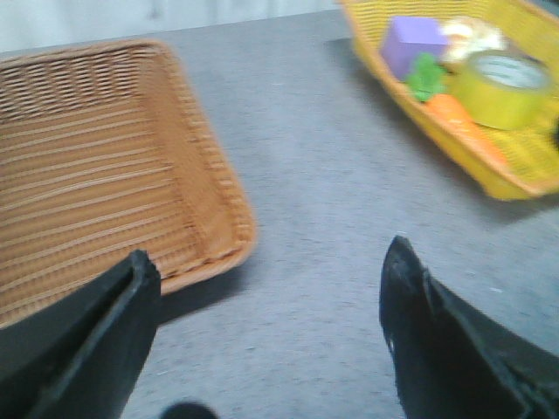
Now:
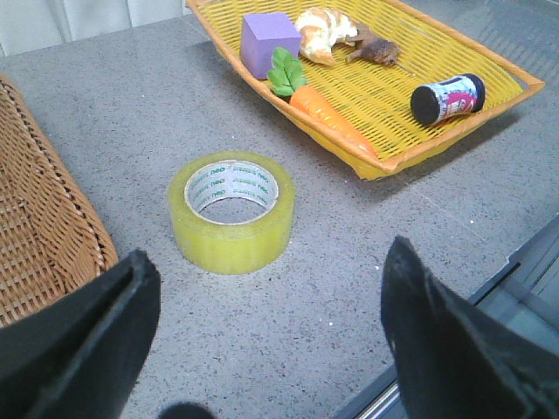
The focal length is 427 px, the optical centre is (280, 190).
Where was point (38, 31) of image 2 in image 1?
[193, 13]
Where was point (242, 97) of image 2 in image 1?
[372, 97]
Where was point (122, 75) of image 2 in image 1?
[261, 62]
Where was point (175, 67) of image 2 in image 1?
[309, 60]
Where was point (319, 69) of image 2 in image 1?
[459, 79]
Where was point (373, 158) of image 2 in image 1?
[515, 179]
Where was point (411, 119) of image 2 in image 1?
[554, 146]
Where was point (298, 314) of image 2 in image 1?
hidden
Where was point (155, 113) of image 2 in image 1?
[287, 102]
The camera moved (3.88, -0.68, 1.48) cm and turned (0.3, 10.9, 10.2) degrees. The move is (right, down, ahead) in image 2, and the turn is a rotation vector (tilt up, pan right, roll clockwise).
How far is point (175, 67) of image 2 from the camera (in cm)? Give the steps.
Match in image 1: (309, 60)
Lens distortion: small
Without the rotation = (309, 60) rotated by (-0.3, -10.9, -10.2) degrees = (204, 65)
Shift in x = 204 - 175 = 29 px
Pixels from centre = 204 - 280 = -76 px
Depth = (focal length × move right - pixels from centre × move ahead) / shift = (427 × 3.88 - (-76) × 1.48) / 29 = (1656.76 - (-112.48)) / 29 = 1769.24 / 29 = 61.0 cm
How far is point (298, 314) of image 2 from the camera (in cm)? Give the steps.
Match in image 1: hidden, so can't triangulate
Depth by eye ≈ 34.5 cm
